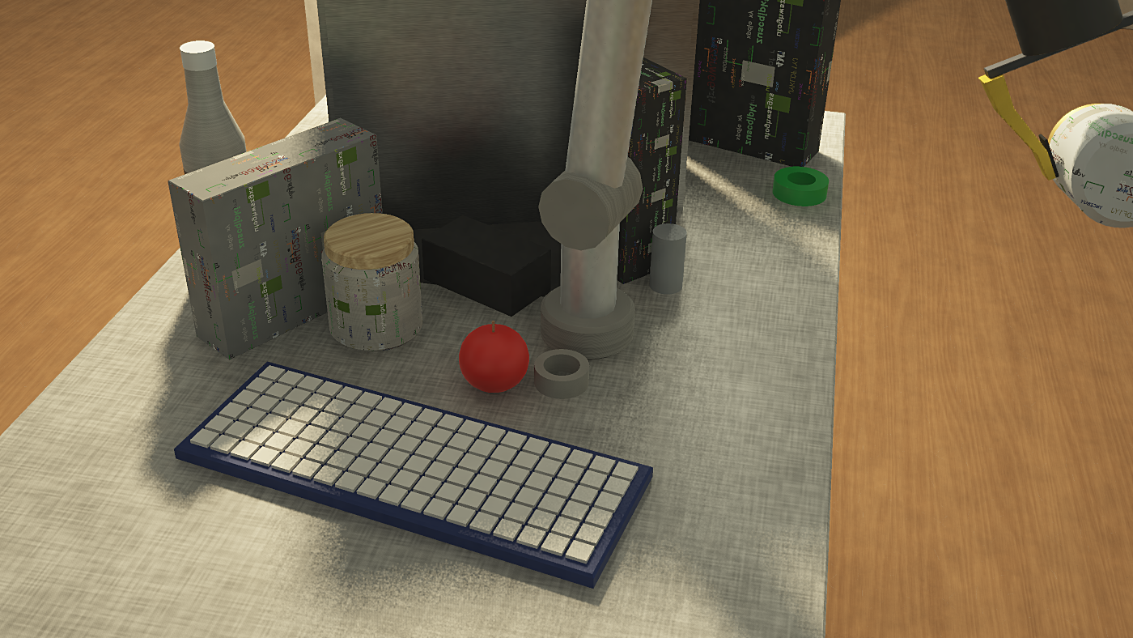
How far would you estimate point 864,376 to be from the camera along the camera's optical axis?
88.14 inches

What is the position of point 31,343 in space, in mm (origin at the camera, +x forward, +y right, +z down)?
(2282, -1014, 47)

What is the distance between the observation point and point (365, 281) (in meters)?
1.04

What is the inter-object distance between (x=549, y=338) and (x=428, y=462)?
0.20 metres

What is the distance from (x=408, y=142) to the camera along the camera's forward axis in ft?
4.02

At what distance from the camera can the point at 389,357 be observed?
3.562ft

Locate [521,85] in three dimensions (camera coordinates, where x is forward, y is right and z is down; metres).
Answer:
(1.211, -0.045, -0.235)

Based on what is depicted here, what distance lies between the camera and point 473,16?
1164 mm

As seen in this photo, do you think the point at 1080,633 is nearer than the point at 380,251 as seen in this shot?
No

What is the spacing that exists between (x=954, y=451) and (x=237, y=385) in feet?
4.60

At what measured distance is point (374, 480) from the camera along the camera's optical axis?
0.92 meters

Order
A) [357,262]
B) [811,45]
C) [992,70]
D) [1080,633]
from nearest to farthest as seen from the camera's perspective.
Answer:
[992,70] < [357,262] < [811,45] < [1080,633]

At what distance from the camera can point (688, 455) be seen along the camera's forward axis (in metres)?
0.98

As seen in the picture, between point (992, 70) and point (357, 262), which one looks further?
point (357, 262)

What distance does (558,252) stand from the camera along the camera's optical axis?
124.6cm

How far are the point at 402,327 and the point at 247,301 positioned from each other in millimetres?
138

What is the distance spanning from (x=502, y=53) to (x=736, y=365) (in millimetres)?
388
